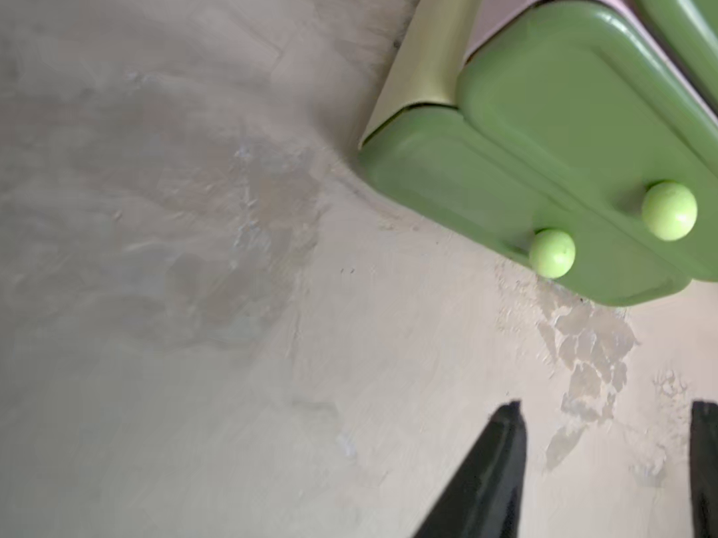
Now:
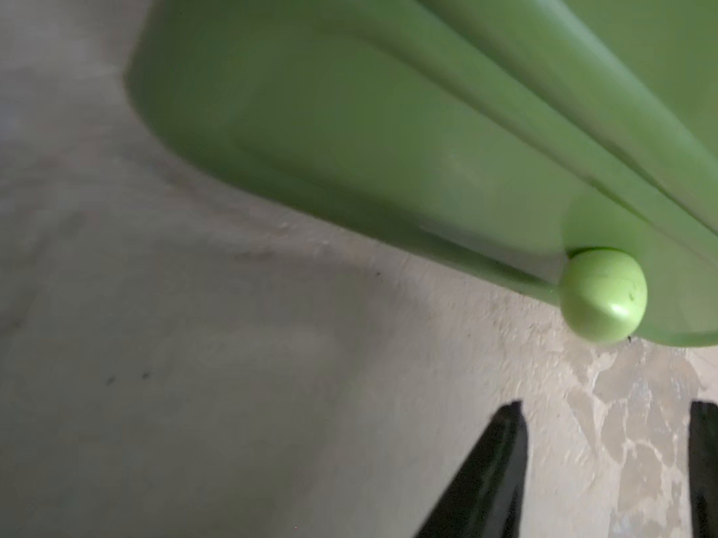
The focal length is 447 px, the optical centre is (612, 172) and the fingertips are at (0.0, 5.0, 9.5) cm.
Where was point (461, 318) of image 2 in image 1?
[478, 270]
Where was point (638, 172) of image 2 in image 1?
[568, 194]
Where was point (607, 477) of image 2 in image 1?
[562, 375]
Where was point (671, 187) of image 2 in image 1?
[584, 201]
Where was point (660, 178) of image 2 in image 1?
[579, 197]
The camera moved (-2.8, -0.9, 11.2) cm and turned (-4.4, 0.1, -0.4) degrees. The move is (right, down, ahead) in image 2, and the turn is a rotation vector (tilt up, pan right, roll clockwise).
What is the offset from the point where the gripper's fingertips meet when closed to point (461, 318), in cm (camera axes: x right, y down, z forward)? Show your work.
Match in image 1: (478, 270)
Lens distortion: small
Without the rotation = (478, 270) rotated by (4.4, -0.1, 0.4) degrees = (478, 234)
Disparity in y = 234 - 318 = -84 px
Pixels from centre = 234 - 172 = 62 px
Depth = (focal length * move down - pixels from centre * move ahead) / disparity = (447 * (-0.9) - 62 * 11.2) / (-84) = (-402.3 - 694.4) / (-84) = -1096.7 / (-84) = 13.1 cm
Right of the camera: about -4.4 cm
Down from the camera: about 4.0 cm
Offset = (right, down, depth) - fingertips = (-4.4, 4.0, 13.1) - (0.0, 5.0, 9.5) = (-4.4, -1.0, 3.6) cm
Between the fingers? no
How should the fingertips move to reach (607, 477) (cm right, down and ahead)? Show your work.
Match in image 1: (562, 375)
Lens distortion: small
Without the rotation = (562, 375) rotated by (4.4, -0.1, 0.4) degrees = (562, 335)
Disparity in y = 335 - 477 = -142 px
Pixels from centre = 335 - 172 = 163 px
Depth = (focal length * move down - pixels from centre * move ahead) / disparity = (447 * (-0.9) - 163 * 11.2) / (-142) = (-402.3 - 1825.6) / (-142) = -2227.9 / (-142) = 15.7 cm
Right of the camera: about -0.1 cm
Down from the camera: about 10.1 cm
Offset = (right, down, depth) - fingertips = (-0.1, 10.1, 15.7) - (0.0, 5.0, 9.5) = (-0.1, 5.1, 6.2) cm
Between the fingers? no
